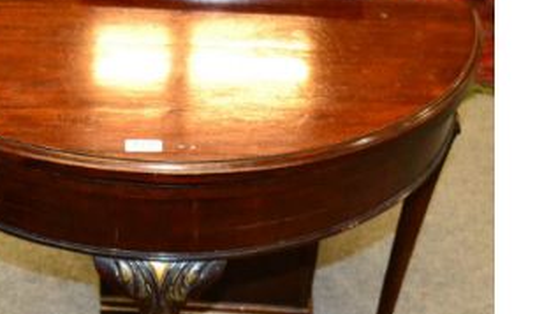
the wooden table at (161, 134) to the acanthus carving at (159, 284) straight line	0.20 m
